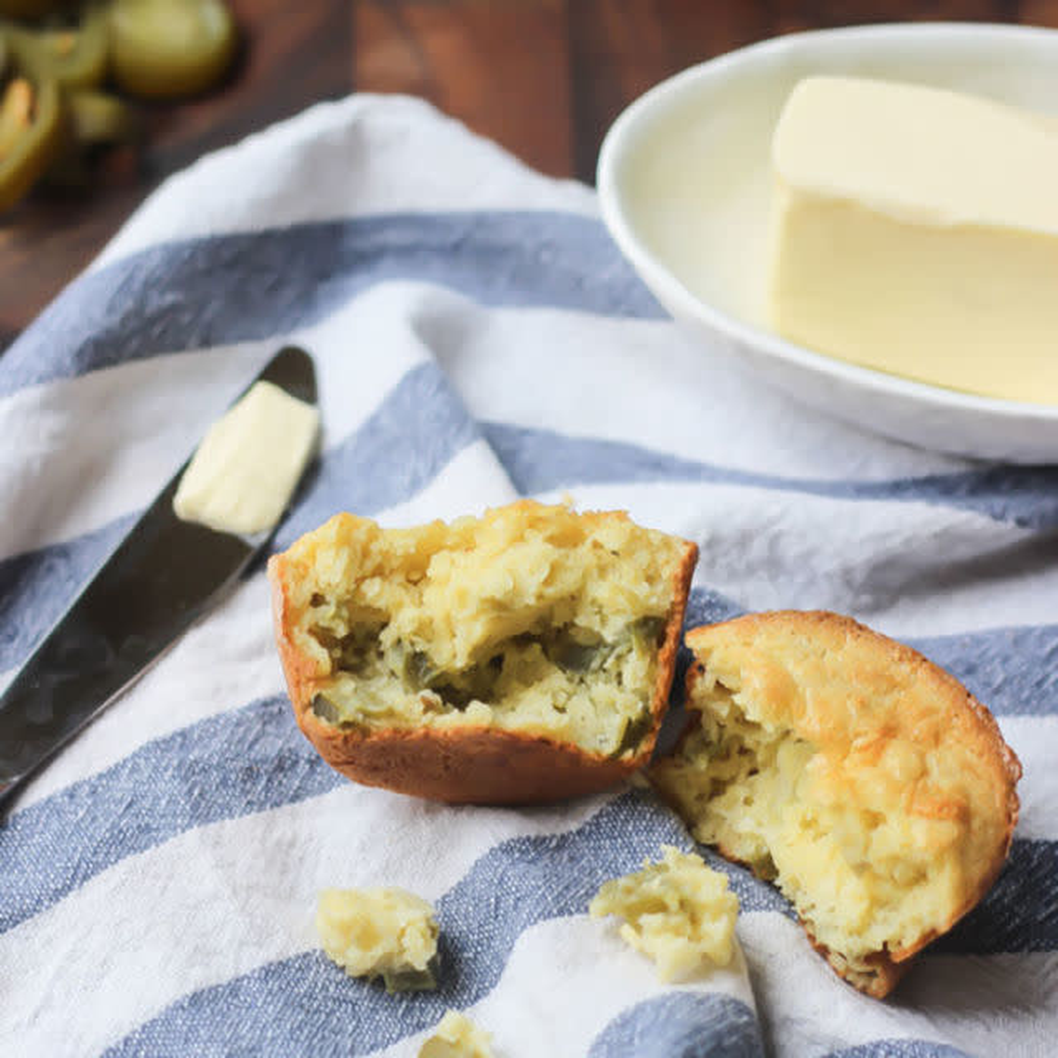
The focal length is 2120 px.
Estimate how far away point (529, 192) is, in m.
0.457
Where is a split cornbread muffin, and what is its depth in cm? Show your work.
Pixel: (483, 650)
Edges: (281, 653), (675, 647)
Size in the image = √((675 − 281)² + (653 − 647)²) = 394 px
True size ≈ 6.2 cm
Distance = focal length × true size ÷ size in the image = 2120 × 6.2 ÷ 394 = 33.4 cm
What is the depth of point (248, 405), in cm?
41.2
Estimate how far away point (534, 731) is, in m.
0.325
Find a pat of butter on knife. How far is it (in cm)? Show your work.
Pixel: (248, 463)
Edges: (202, 523), (298, 400)
Size in the image = √((298 − 202)² + (523 − 400)²) = 156 px
True size ≈ 2.9 cm
Distance = focal length × true size ÷ size in the image = 2120 × 2.9 ÷ 156 = 39.4 cm
